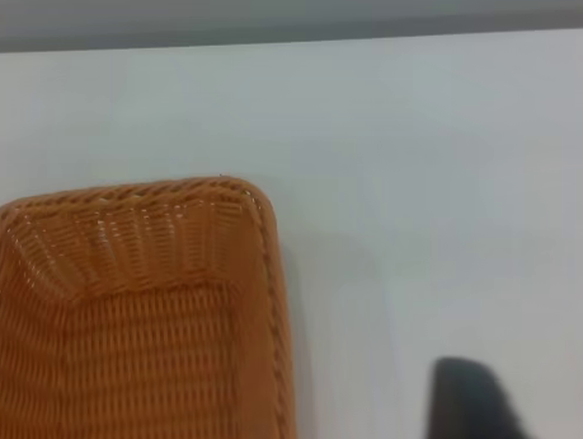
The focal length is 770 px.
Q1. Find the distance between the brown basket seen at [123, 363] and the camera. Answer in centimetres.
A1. It's roughly 55.3 centimetres from the lens.

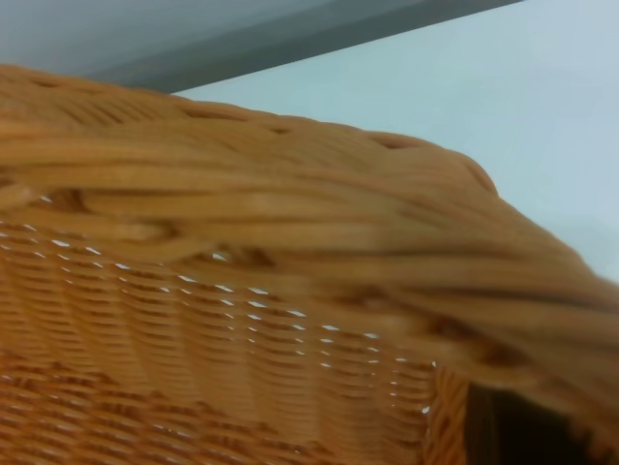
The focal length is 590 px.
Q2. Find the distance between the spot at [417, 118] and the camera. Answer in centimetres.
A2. It's roughly 52.0 centimetres from the lens.

